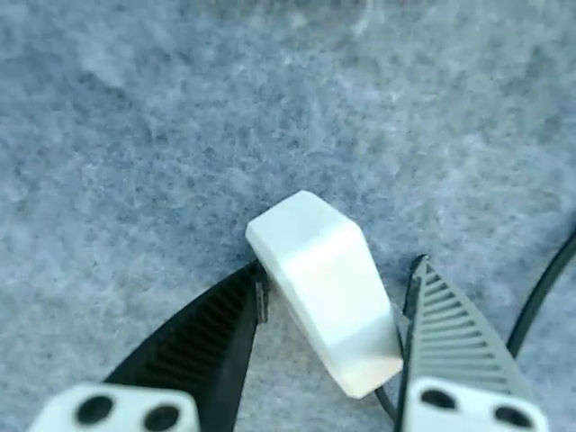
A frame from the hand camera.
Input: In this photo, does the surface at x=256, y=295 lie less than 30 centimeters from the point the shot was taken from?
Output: yes
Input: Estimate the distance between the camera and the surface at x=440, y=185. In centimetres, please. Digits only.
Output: 11.5
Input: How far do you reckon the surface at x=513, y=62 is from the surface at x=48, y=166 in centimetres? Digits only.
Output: 12.3
